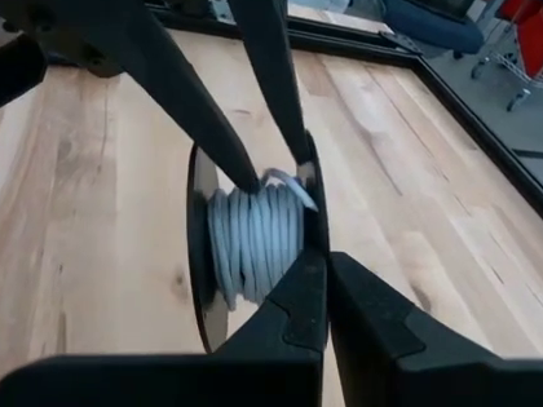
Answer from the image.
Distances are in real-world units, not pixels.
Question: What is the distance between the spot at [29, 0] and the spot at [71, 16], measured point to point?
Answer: ~0.4 inches.

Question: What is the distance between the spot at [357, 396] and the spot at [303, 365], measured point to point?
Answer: ~1.9 inches.

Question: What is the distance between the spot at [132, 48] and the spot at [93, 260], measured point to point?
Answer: ~8.2 inches.

